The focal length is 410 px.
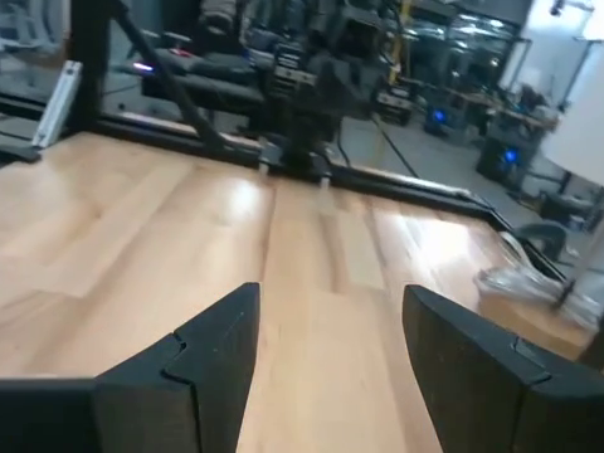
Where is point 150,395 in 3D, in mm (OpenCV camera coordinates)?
(-16, 18, 44)

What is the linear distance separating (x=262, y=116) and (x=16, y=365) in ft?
2.776

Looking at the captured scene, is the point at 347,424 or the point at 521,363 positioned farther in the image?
the point at 347,424

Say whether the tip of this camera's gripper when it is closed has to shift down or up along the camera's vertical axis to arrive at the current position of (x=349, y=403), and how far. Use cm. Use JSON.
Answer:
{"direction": "down", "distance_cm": 10.7}

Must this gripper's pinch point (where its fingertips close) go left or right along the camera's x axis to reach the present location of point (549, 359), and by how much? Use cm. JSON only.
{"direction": "right", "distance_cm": 2.9}

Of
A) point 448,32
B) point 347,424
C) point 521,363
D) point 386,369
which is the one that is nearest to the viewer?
point 521,363

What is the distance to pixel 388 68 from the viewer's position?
48.9 centimetres

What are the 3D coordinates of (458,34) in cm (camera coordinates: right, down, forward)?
(192.4, -235.7, 497.7)

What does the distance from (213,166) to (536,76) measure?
17.211 feet

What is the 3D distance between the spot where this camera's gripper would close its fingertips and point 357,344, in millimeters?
259

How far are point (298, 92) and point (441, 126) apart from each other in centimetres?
528.9

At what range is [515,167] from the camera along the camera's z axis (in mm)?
4690

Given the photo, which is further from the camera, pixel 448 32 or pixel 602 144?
pixel 448 32

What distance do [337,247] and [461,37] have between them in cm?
538.5

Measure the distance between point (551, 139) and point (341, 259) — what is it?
252 mm

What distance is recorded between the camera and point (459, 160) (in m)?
5.258

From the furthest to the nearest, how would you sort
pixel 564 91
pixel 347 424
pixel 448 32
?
pixel 448 32
pixel 564 91
pixel 347 424

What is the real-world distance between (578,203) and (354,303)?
436.2cm

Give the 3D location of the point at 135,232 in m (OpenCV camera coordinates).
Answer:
(-0.176, 0.006, 0.430)

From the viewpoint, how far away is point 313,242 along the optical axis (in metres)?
0.506

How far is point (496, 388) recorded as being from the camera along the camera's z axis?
65 millimetres

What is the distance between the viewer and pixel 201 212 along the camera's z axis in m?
0.509

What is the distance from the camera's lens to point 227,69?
1.070 meters

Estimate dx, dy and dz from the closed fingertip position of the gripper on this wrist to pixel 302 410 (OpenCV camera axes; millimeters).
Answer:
(-10, 105, 165)

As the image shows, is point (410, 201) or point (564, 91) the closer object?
point (410, 201)

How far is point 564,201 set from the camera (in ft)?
12.721

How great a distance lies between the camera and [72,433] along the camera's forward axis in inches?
1.37
